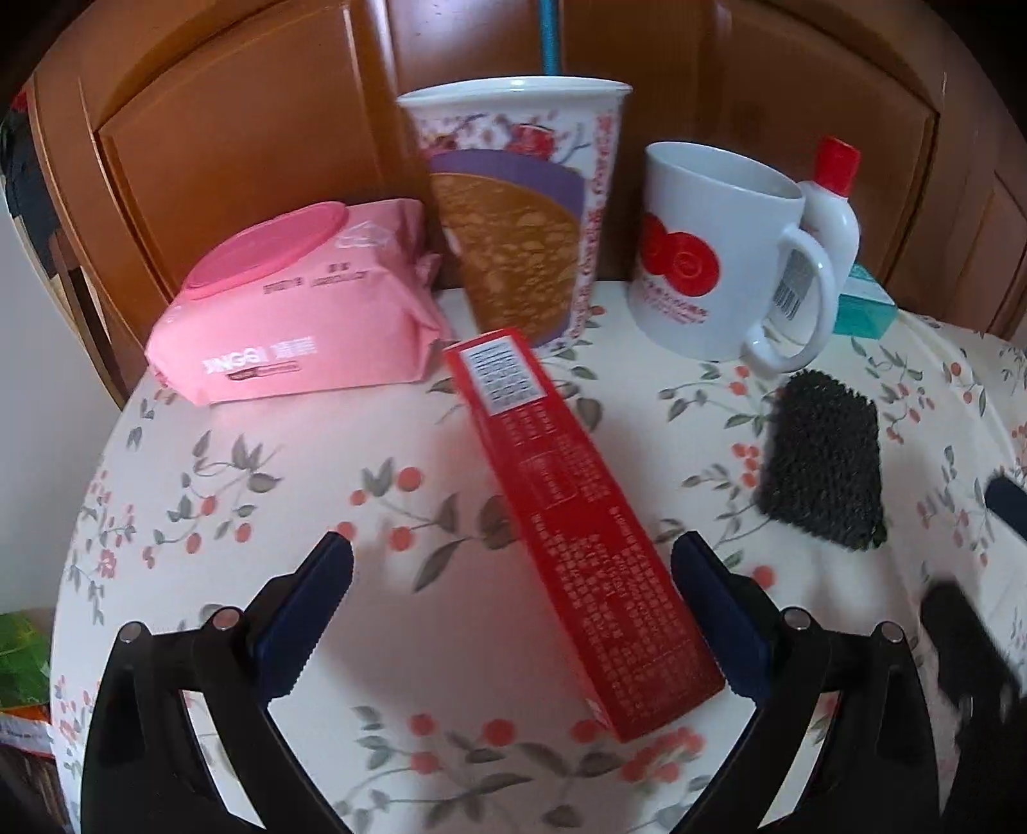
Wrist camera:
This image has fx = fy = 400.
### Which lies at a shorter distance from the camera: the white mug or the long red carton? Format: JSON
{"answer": "long red carton"}

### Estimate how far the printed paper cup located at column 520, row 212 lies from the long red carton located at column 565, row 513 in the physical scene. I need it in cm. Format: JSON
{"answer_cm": 10.3}

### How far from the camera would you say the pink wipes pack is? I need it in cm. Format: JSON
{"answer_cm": 14.6}

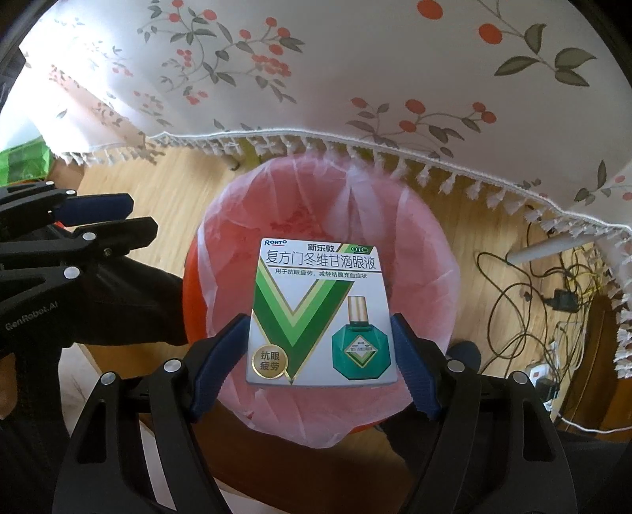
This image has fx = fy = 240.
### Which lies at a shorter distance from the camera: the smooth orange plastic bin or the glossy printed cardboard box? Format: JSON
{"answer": "glossy printed cardboard box"}

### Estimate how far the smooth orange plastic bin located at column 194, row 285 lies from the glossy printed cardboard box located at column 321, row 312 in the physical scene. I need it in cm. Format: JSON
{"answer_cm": 20.7}

